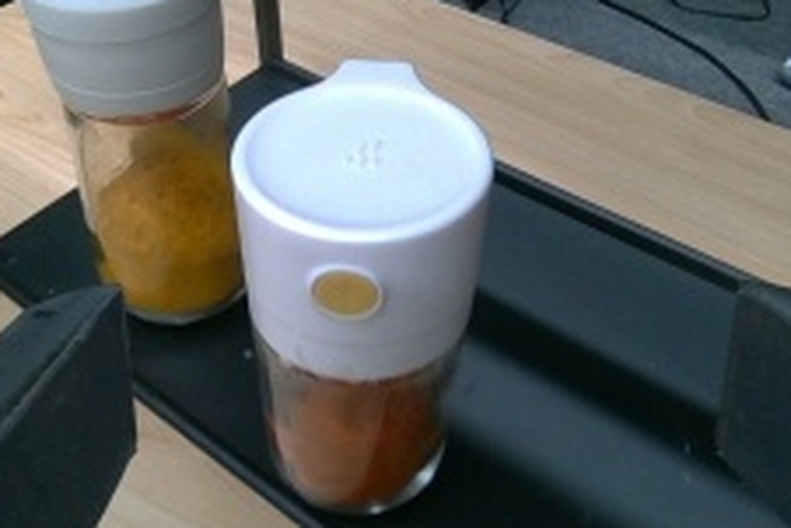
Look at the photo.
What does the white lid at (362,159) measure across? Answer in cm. 5.3 centimetres wide.
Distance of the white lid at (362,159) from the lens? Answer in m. That's 0.172 metres.
